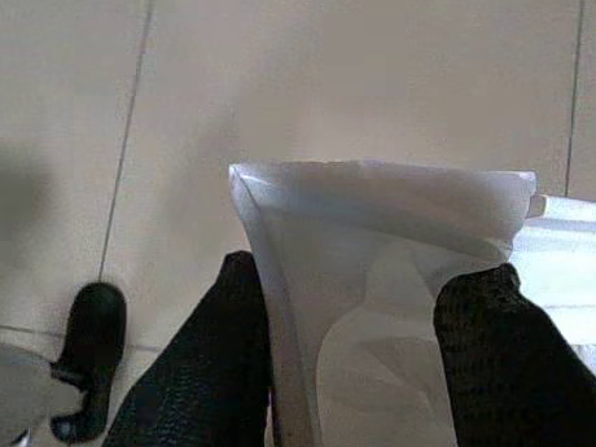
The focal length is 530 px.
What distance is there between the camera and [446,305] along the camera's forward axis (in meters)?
0.096

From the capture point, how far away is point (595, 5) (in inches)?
26.54

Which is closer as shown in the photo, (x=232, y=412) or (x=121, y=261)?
(x=232, y=412)

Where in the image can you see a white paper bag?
(388, 255)

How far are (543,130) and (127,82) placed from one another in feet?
1.714

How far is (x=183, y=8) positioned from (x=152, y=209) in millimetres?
259

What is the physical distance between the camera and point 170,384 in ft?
0.209

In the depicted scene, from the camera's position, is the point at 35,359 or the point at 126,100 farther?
the point at 126,100

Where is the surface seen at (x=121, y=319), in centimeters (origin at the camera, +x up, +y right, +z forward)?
(-11.1, -20.4, 61.5)

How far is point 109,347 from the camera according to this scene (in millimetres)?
596

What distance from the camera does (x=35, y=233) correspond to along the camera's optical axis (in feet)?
2.101

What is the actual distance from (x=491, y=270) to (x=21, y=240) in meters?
0.656

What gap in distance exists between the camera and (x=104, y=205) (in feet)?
2.107

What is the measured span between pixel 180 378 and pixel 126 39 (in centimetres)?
68.5

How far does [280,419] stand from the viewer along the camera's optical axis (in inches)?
2.91

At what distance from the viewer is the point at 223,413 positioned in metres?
0.061

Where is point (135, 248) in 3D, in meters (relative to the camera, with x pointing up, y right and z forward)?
(-0.030, -0.193, 0.634)

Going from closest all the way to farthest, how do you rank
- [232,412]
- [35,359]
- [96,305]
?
[232,412]
[35,359]
[96,305]
